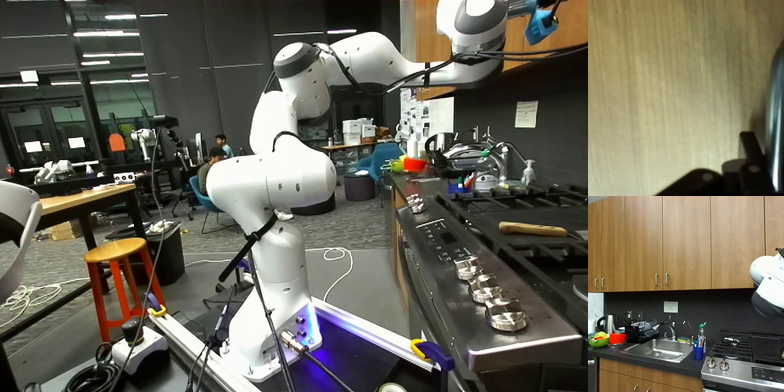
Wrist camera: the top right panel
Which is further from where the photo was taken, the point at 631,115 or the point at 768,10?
the point at 631,115

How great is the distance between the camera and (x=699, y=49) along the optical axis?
17.3 cm

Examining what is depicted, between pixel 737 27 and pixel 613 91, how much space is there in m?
0.083

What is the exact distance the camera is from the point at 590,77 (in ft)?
0.663

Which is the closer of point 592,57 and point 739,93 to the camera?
point 739,93

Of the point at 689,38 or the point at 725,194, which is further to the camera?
the point at 689,38

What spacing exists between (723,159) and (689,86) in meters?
0.045

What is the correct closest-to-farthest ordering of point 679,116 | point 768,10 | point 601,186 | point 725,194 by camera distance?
point 725,194
point 768,10
point 679,116
point 601,186

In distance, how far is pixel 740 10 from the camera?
161mm

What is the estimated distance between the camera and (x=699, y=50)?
0.568 ft

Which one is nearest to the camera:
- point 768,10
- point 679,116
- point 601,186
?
point 768,10

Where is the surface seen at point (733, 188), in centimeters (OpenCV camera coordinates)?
(1.8, 3.4, 12.0)

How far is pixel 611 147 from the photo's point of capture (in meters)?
0.210

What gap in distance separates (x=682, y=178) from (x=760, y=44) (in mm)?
79

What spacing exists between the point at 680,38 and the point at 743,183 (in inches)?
3.55

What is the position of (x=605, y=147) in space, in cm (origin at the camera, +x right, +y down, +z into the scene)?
(-5.1, 3.2, 21.2)

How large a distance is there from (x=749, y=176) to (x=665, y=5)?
101mm

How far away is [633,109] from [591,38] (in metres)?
0.047

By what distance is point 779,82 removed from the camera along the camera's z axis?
0.139 metres

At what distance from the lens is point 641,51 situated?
0.608ft

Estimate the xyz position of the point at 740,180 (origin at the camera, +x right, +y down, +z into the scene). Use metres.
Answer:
(0.020, 0.031, 0.118)

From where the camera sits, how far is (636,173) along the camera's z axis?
0.208m

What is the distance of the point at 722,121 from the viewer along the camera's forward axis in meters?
0.177
